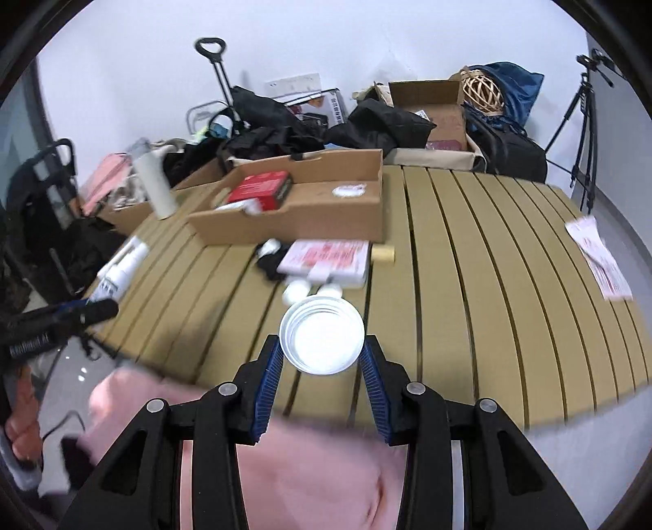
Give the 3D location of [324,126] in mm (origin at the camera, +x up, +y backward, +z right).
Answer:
(605, -880, 10)

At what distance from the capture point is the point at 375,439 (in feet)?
0.589

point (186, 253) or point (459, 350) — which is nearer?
point (459, 350)

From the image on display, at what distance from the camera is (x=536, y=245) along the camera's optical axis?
290 mm

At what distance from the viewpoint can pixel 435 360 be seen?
219mm

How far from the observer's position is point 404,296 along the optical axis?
278 millimetres

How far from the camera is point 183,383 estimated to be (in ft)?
0.784

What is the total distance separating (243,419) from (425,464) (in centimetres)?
5.6

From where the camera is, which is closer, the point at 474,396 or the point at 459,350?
the point at 474,396

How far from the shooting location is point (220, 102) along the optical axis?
0.915m

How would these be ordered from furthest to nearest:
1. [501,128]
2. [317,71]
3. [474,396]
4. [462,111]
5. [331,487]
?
[317,71]
[501,128]
[462,111]
[474,396]
[331,487]

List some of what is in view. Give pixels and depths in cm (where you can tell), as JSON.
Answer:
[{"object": "pink-printed packet", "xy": [328, 259], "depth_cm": 31.1}, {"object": "clear round lid", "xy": [322, 335]}]

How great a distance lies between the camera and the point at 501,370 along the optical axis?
0.629 ft

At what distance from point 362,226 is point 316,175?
0.744 feet

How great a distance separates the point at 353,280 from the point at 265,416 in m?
0.225

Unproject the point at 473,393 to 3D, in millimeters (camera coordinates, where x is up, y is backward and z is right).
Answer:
(-109, -186, 143)

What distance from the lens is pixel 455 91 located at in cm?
46.6

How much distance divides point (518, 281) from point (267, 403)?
13.04 inches
